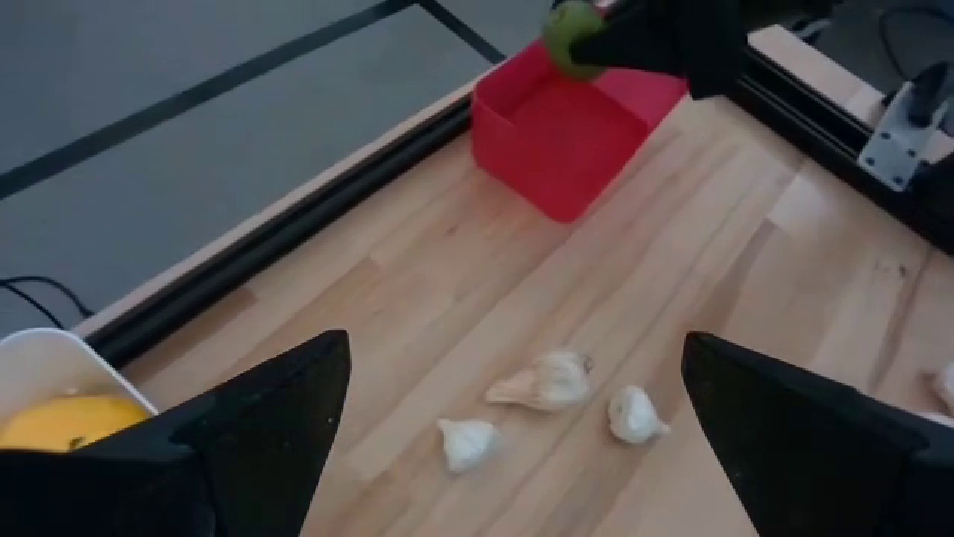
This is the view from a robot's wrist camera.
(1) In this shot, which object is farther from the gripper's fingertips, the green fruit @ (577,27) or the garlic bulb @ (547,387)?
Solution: the green fruit
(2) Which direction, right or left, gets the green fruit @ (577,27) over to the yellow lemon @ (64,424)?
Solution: left
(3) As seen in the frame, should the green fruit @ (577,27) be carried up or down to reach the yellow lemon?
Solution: down
